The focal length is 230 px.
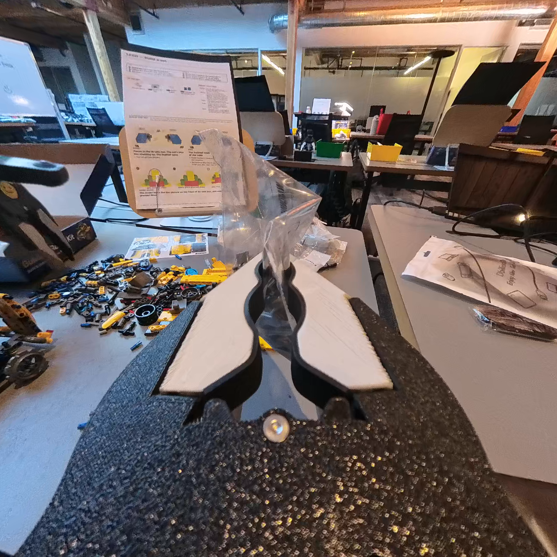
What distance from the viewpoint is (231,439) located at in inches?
1.95

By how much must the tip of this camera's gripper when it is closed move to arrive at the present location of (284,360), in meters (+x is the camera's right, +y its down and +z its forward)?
(0.009, 0.131, 0.181)

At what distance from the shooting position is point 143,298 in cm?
41.7

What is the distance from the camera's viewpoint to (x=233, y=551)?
0.120ft

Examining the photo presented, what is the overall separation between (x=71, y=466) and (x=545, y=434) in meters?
0.308

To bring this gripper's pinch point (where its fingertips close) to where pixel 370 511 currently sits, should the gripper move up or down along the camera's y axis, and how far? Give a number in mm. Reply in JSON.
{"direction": "down", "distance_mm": 54}

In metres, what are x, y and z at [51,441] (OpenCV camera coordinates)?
(-0.236, 0.169, 0.243)

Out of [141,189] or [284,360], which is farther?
[141,189]

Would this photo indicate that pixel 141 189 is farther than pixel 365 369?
Yes

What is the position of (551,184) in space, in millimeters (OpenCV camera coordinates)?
(622, -215, 533)

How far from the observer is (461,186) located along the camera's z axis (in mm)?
580

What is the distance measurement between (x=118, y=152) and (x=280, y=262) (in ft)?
8.459

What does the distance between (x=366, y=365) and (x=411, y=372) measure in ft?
0.041

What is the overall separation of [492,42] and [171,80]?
764.6 cm

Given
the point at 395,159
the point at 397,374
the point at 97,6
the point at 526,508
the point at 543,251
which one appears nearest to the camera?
the point at 397,374

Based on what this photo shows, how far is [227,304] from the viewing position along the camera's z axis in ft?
0.305

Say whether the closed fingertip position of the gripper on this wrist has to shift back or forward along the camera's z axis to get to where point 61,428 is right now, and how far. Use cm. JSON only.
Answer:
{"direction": "forward", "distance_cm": 10.1}

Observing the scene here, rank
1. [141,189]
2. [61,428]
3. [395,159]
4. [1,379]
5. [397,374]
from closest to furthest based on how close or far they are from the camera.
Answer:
1. [397,374]
2. [61,428]
3. [1,379]
4. [141,189]
5. [395,159]

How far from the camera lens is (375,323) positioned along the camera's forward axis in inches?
3.34

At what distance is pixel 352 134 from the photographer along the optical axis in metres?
3.555

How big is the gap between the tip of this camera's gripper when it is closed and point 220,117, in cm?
67.0

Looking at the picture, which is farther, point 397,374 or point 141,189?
point 141,189

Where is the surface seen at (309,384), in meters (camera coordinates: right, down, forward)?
(0.010, 0.032, 0.071)

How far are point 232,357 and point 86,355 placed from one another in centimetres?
37.3

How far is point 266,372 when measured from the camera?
31.7 cm

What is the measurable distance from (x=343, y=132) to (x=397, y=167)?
9.049 feet

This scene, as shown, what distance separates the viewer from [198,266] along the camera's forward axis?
1.739 feet
